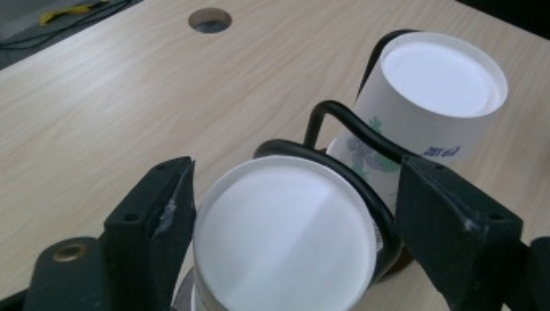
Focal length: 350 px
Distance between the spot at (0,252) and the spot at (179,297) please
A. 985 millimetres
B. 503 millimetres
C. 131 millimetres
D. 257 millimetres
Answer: C
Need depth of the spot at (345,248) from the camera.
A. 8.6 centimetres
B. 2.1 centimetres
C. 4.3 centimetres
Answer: A
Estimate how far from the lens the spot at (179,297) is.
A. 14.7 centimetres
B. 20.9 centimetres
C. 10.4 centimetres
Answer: B
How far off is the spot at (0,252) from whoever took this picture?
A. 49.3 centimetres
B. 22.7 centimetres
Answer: B
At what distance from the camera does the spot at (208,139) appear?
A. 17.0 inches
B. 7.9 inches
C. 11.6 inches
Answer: C
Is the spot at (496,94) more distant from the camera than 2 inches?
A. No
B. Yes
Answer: B
